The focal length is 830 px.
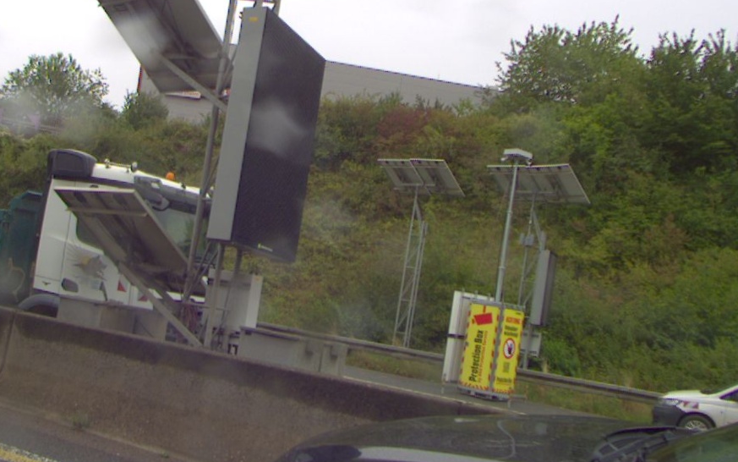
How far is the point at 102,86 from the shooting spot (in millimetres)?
64604

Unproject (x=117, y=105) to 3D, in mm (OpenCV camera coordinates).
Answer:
(-19927, -9634, 63970)

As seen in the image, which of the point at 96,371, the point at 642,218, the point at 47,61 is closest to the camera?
the point at 96,371

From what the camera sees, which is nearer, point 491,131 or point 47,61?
point 491,131

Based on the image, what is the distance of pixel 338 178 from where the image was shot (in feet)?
132

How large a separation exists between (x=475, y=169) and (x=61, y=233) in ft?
95.3

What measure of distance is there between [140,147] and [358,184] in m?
13.1

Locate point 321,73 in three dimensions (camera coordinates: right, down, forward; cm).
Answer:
(-51, -155, 860)

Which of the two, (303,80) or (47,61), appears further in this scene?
(47,61)

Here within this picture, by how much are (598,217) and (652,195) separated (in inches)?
78.5

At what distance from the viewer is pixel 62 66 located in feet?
208

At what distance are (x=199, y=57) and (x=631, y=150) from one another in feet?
95.9

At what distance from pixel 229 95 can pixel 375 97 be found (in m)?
37.7

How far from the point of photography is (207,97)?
8017 millimetres

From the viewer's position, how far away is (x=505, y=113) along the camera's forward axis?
46.5 metres

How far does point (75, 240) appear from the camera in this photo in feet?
36.2

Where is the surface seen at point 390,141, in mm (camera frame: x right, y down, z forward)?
(832, -3967, 39440)

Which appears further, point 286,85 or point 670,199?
point 670,199

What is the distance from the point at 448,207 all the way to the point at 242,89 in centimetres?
3054

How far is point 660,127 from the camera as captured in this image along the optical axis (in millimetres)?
35100

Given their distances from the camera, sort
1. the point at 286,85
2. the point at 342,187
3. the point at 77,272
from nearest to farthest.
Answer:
the point at 286,85
the point at 77,272
the point at 342,187

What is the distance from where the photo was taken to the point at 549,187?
85.0ft

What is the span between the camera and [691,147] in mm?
35254
